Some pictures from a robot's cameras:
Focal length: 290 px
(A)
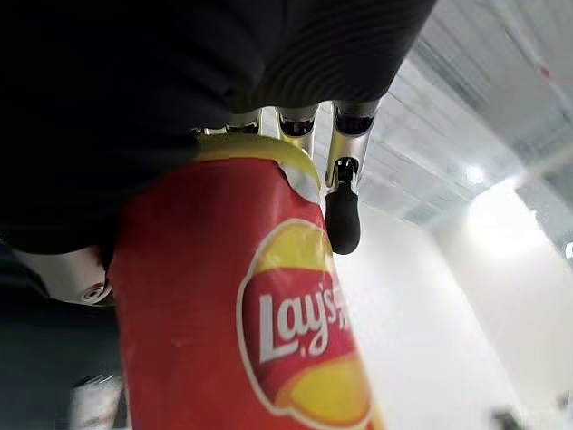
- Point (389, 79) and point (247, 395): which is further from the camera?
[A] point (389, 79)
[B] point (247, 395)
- A
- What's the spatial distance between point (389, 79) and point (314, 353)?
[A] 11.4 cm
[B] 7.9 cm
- B
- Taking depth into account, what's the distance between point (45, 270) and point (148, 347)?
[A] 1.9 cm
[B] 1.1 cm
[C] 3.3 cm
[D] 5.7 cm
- C
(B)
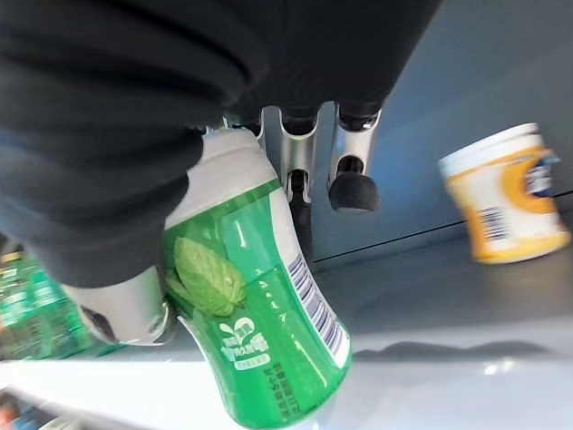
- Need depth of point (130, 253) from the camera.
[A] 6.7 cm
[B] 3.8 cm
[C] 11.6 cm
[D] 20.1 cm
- A
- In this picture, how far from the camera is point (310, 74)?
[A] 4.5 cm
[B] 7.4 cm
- B
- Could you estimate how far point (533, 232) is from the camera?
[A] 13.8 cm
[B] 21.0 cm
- B
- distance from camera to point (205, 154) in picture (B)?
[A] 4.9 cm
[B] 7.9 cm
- B
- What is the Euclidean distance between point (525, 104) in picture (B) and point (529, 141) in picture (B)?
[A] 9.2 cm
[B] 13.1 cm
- B
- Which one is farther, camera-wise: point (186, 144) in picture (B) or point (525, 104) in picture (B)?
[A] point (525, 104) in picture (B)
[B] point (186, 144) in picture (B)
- A
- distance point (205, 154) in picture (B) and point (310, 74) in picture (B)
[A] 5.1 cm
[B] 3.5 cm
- B
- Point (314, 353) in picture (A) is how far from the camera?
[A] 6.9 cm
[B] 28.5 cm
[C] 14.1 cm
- A
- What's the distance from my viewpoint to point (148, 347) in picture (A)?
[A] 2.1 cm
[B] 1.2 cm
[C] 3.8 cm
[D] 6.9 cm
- D
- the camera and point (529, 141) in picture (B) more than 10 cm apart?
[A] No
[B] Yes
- B
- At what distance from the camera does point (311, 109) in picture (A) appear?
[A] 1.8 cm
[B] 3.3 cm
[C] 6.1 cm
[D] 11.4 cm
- D
